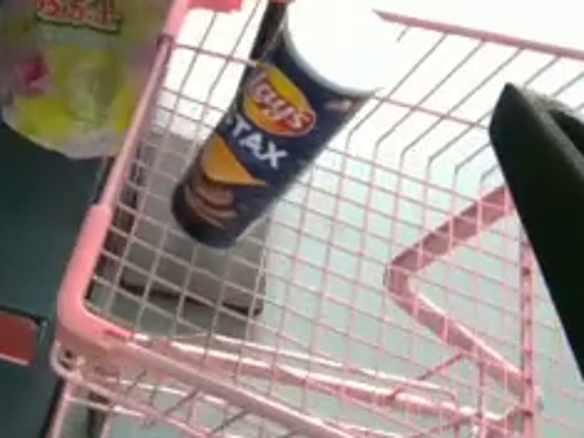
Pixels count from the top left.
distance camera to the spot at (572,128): 4.6in
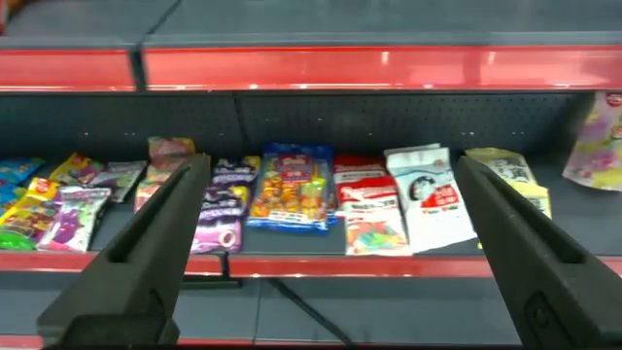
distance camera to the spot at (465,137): 29.7in
